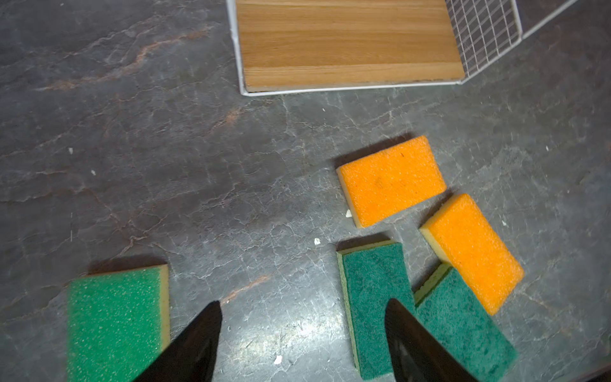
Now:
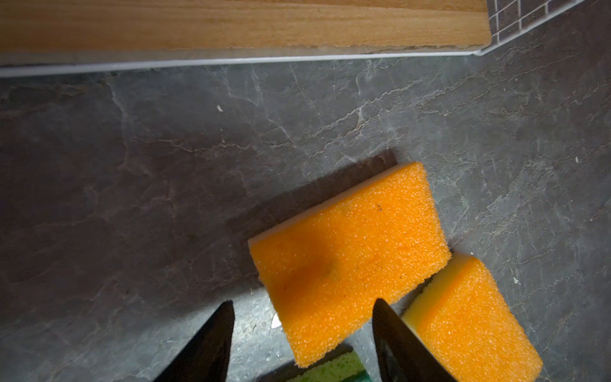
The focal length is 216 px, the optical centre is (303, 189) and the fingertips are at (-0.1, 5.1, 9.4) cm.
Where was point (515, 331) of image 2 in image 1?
[498, 243]
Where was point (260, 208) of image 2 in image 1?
[340, 156]
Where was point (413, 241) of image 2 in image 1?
[423, 175]
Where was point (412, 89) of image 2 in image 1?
[420, 102]
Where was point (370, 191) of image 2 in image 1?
[397, 146]
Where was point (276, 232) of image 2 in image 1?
[351, 162]
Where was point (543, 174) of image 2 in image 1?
[519, 155]
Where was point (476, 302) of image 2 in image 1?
[466, 217]
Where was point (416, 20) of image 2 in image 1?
[418, 68]
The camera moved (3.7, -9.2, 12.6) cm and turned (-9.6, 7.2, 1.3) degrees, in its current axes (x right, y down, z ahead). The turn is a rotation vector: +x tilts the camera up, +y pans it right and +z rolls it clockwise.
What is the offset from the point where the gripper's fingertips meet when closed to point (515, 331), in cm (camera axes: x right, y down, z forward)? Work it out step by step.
Same point in image 1: (498, 243)
Lens distortion: small
Corrected for the turn = (498, 243) rotated by (9.6, -7.2, -1.3) degrees = (450, 199)
Disparity in y = 199 - 331 = -132 px
Pixels from centre = 199 - 189 = 10 px
Depth = (focal length * move down - pixels from centre * move ahead) / disparity = (216 * (-9.2) - 10 * 12.6) / (-132) = (-1987.2 - 126) / (-132) = -2113.2 / (-132) = 16.0 cm
Right of the camera ≈ 15.8 cm
Down from the camera ≈ 9.8 cm
From the fingertips = (right, down, depth) - fingertips = (15.8, 9.8, 16.0) - (-0.1, 5.1, 9.4) = (15.9, 4.7, 6.6) cm
Between the fingers? no
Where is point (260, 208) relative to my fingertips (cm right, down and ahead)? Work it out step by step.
Same point in image 1: (340, 156)
Lens distortion: small
Corrected for the turn = (340, 156) rotated by (9.6, -7.2, -1.3) degrees = (312, 118)
Disparity in y = 118 - 208 = -90 px
Pixels from centre = 118 - 189 = -71 px
Depth = (focal length * move down - pixels from centre * move ahead) / disparity = (216 * (-9.2) - (-71) * 12.6) / (-90) = (-1987.2 - (-894.6)) / (-90) = -1092.6 / (-90) = 12.1 cm
Right of the camera = (x - centre x) * depth / focal length = (260 - 303) * 12.1 / 216 = -2.4 cm
Down from the camera = (y - centre y) * depth / focal length = (208 - 189) * 12.1 / 216 = 1.1 cm
From the fingertips = (right, down, depth) - fingertips = (-2.4, 1.1, 12.1) - (-0.1, 5.1, 9.4) = (-2.3, -4.0, 2.7) cm
Between the fingers? no
